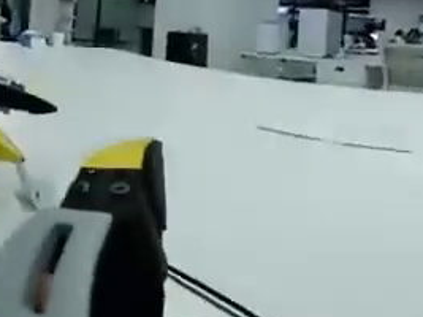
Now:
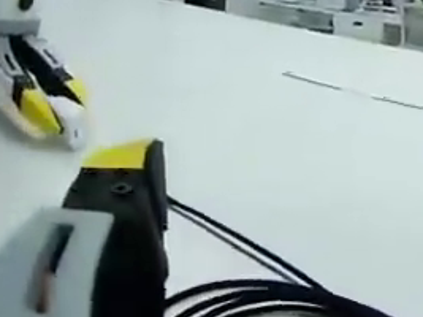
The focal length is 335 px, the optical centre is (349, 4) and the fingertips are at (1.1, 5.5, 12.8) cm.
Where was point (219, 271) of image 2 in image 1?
[183, 316]
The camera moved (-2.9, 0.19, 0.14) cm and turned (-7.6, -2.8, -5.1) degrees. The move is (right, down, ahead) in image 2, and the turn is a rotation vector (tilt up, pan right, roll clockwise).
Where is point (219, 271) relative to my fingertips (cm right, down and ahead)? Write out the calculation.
In image 1: (183, 316)
Lens distortion: too large to triangulate
Depth by eye ≈ 13.9 cm
Right of the camera ≈ -7.7 cm
Down from the camera ≈ 15.8 cm
Offset = (right, down, depth) − fingertips = (-7.7, 15.8, 13.9) − (1.1, 5.5, 12.8) = (-8.8, 10.3, 1.1) cm
If I closed now, would that point be between the fingertips? no
